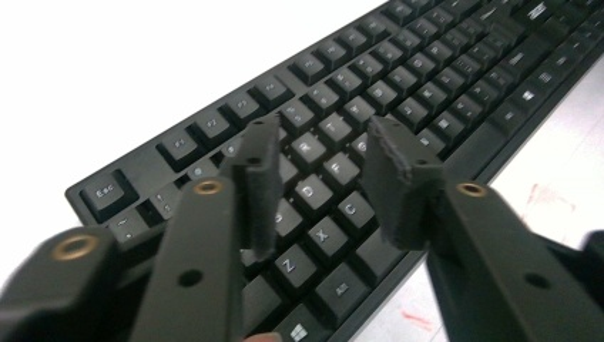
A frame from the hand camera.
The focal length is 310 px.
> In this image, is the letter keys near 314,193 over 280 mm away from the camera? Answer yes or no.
no
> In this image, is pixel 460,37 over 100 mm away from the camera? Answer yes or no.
yes
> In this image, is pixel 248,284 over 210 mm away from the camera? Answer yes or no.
no
